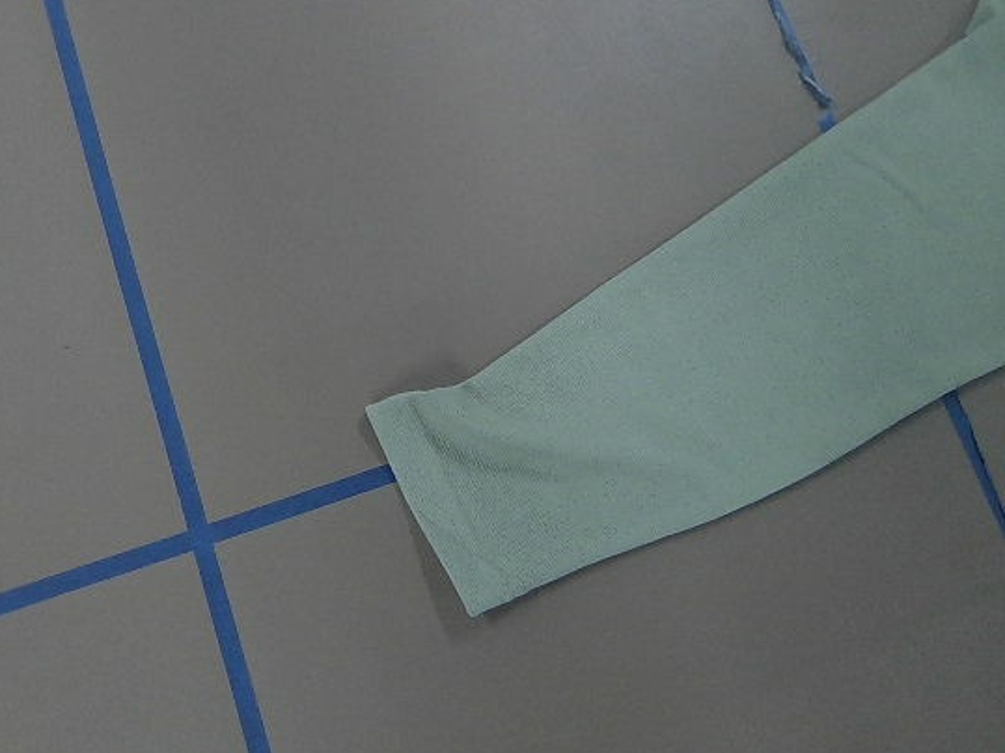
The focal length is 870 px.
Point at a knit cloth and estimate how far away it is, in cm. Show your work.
Pixel: (825, 304)
Opposite edges: (695, 222), (859, 445)
Apparent size = sqrt((859 - 695)^2 + (445 - 222)^2) = 277 px
Physical size ≈ 14.6 cm
Depth = focal length * physical size / apparent size = 870 * 14.6 / 277 = 45.9 cm
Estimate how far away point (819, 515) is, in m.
0.450
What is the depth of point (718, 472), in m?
0.451
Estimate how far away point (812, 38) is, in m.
0.512
